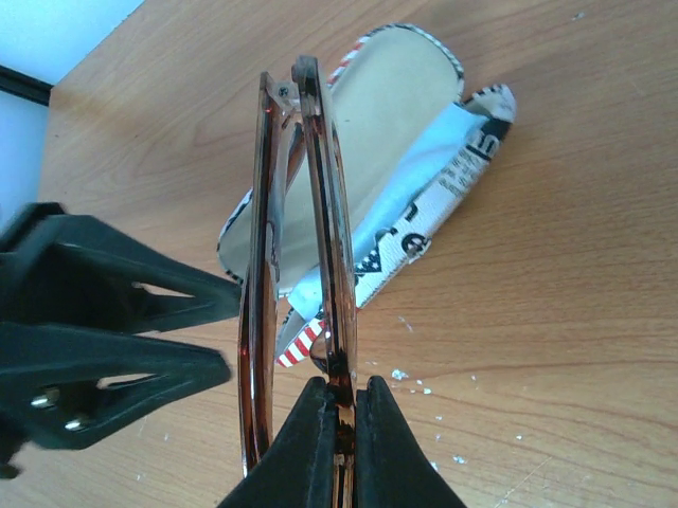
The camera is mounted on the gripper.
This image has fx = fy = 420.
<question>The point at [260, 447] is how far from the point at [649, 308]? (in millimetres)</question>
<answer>About 144 millimetres.</answer>
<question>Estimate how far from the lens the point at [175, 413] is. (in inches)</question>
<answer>About 12.6 inches.</answer>
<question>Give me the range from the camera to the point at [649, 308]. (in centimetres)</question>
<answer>About 14.8 centimetres.</answer>
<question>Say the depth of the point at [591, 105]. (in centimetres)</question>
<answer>About 16.9 centimetres.</answer>
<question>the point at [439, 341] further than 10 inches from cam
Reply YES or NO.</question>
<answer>NO.</answer>
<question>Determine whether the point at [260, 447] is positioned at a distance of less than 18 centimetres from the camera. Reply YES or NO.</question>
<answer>YES.</answer>
